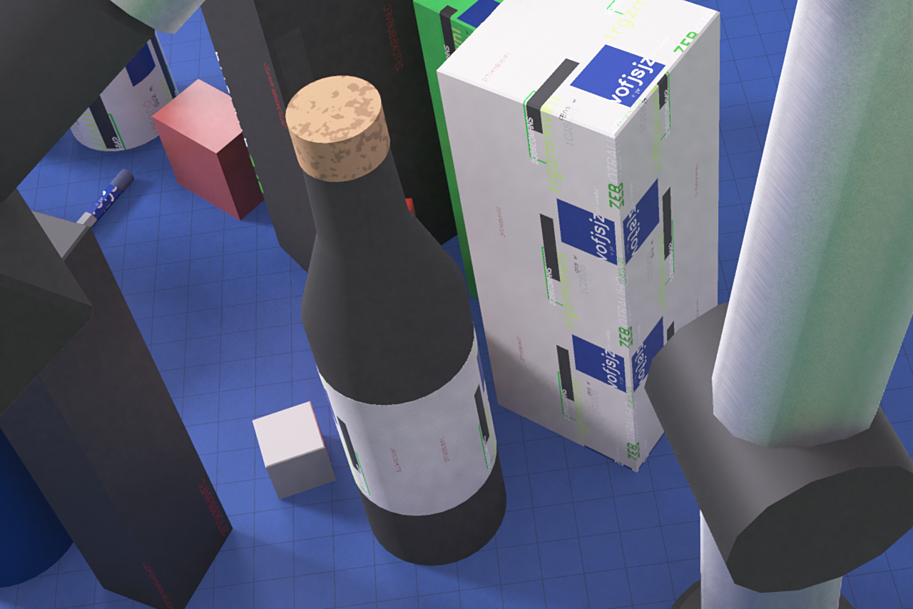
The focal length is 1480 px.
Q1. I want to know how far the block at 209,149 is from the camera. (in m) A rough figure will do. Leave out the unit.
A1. 0.72

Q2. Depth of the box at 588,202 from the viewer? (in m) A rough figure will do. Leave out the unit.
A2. 0.51

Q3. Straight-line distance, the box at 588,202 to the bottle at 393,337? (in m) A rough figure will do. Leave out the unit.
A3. 0.08

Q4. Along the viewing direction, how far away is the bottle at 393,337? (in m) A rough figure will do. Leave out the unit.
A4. 0.51

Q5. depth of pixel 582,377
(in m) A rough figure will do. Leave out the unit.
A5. 0.60

